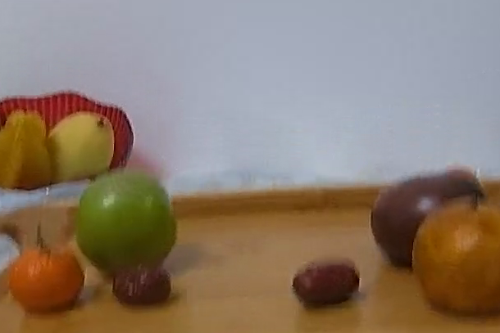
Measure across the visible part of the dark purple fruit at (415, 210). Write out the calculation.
True span ≈ 6.1 cm
Endpoints: (377, 245), (461, 169)
Span in pixels = √((461 − 377)² + (245 − 169)²) = 113 px
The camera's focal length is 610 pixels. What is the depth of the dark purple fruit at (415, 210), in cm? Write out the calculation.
Depth = focal length × true span ÷ span in pixels = 610 × 6.1 ÷ 113 = 32.9 cm
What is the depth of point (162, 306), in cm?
30.1
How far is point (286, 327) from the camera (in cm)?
26.9
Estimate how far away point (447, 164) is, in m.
0.758
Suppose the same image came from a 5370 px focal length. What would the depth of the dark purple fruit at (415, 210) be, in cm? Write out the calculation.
Depth = focal length × true span ÷ span in pixels = 5370 × 6.1 ÷ 113 = 289.9 cm
